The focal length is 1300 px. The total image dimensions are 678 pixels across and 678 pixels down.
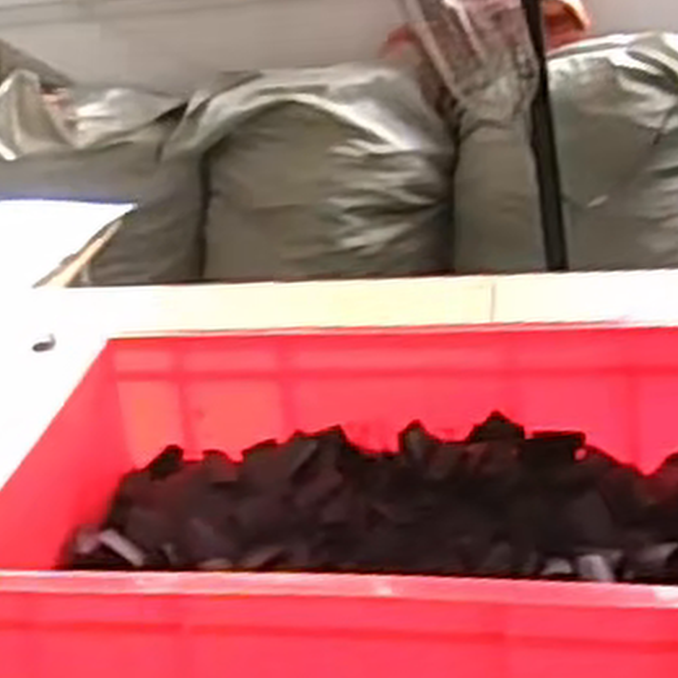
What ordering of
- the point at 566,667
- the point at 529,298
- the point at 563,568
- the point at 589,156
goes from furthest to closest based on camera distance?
1. the point at 589,156
2. the point at 529,298
3. the point at 563,568
4. the point at 566,667

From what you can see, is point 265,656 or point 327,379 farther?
point 327,379

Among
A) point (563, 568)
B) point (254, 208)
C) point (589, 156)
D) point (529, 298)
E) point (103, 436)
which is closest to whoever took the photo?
point (563, 568)

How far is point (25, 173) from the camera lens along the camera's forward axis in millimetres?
2575

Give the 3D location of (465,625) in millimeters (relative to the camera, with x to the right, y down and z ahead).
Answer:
(52, 120, 573)

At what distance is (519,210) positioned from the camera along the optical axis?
2.586 meters

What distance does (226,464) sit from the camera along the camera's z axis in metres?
0.819

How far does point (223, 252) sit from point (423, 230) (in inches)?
17.14

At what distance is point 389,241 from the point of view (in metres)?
2.554

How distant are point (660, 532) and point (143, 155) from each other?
6.637 feet

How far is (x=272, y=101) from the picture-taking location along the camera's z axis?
8.225ft

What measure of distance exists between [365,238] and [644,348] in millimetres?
1760

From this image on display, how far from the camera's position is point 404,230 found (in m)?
2.551

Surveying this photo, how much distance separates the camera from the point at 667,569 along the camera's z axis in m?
0.701

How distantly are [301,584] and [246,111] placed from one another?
2.052 metres

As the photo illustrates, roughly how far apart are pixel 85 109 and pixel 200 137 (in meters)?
0.285

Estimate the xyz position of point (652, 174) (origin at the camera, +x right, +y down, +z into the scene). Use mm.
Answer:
(575, -307, 2481)

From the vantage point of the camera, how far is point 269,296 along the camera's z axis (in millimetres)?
1426

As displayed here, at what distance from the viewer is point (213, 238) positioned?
8.999ft

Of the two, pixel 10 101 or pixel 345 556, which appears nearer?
pixel 345 556

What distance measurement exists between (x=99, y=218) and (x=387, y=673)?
4.133ft

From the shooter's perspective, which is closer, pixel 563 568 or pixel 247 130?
pixel 563 568

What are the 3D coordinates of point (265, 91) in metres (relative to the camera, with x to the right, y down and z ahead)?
(-0.143, -0.487, 2.537)
